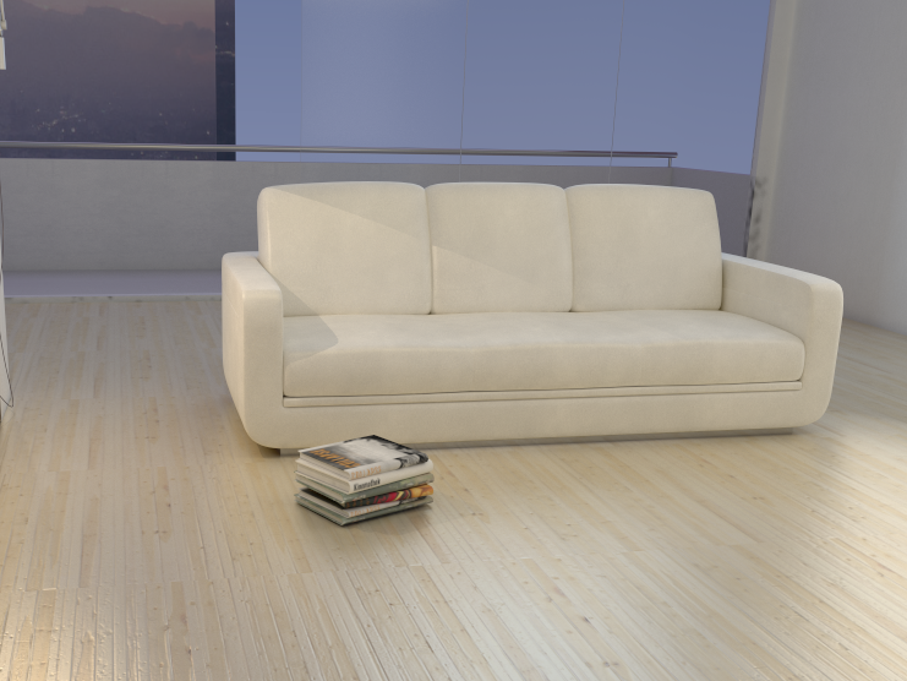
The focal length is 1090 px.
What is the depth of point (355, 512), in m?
3.173
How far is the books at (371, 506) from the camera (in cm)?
317.4
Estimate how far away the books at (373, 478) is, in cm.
315.6
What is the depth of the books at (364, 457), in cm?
314.4
